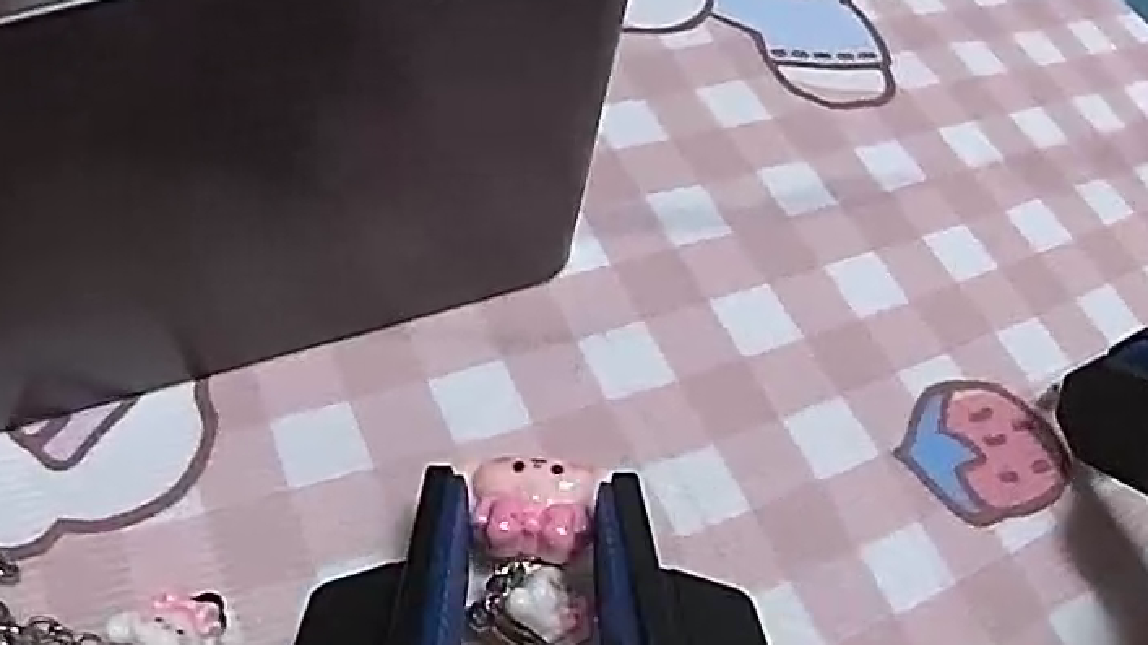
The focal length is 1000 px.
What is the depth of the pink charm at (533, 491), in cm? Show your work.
Actual size ~ 1.4 cm
Endpoints: (532, 559), (535, 455)
Size in pixels = sqrt((535 - 532)**2 + (559 - 455)**2) = 104 px
Distance from the camera = focal length * actual size / size in pixels = 1000 * 1.4 / 104 = 13.5 cm
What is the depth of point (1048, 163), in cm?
19.8
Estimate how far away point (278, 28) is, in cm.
10.1
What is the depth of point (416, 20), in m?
0.109
